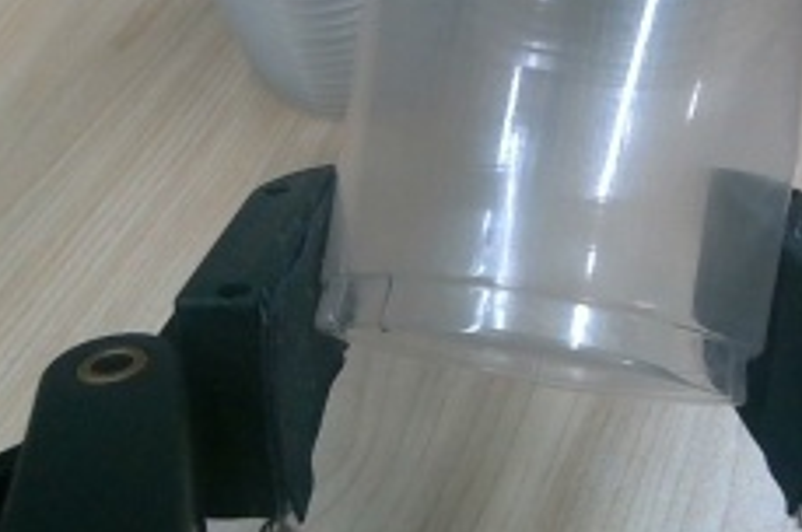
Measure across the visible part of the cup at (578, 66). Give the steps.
Physical size ≈ 4.7 cm
Endpoints: (367, 34), (800, 100)
Size in pixels = sqrt((800 - 367)^2 + (100 - 34)^2) = 438 px
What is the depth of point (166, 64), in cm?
24.0
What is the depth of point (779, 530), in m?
0.172
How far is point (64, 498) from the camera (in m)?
0.054
